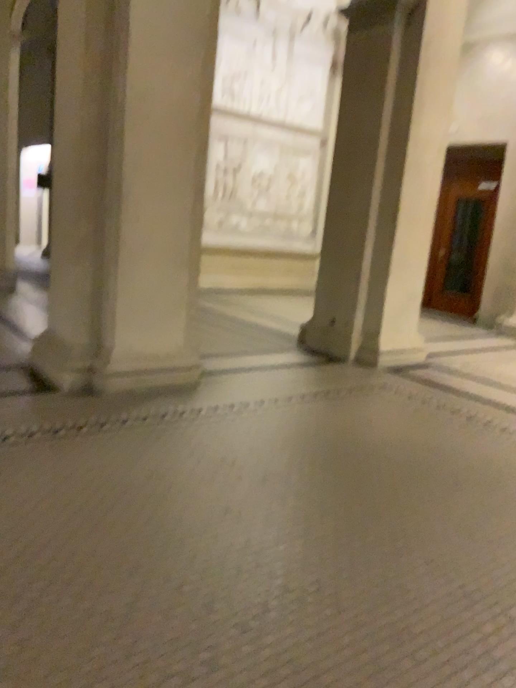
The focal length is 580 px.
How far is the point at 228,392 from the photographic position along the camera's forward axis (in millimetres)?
4078

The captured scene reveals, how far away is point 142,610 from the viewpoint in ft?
5.66

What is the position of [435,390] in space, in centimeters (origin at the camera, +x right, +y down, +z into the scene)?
(145, 43, 470)

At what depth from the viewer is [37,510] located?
223 cm

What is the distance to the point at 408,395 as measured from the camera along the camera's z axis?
446 centimetres

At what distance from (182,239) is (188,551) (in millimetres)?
2353

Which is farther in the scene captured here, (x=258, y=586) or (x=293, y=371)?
(x=293, y=371)

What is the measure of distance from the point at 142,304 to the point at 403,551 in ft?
7.62

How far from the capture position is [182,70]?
3.67 metres

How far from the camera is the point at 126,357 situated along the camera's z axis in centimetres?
380

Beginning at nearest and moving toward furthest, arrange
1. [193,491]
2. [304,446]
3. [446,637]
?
[446,637] < [193,491] < [304,446]

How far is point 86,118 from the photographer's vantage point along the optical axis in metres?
3.58

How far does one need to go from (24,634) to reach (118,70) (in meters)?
3.08

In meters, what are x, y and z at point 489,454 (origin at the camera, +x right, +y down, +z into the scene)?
(1.34, 0.68, 3.34)

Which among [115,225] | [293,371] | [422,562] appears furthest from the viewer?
[293,371]

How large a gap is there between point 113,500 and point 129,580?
56 cm

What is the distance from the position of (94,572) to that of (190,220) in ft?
8.47

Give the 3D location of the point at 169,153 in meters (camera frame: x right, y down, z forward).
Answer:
(-0.56, -1.18, 3.72)

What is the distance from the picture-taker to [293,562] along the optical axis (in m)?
2.06

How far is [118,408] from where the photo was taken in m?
3.52

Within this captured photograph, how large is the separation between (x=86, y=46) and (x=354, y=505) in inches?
121

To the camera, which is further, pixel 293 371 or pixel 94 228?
pixel 293 371

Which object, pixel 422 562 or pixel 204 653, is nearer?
pixel 204 653
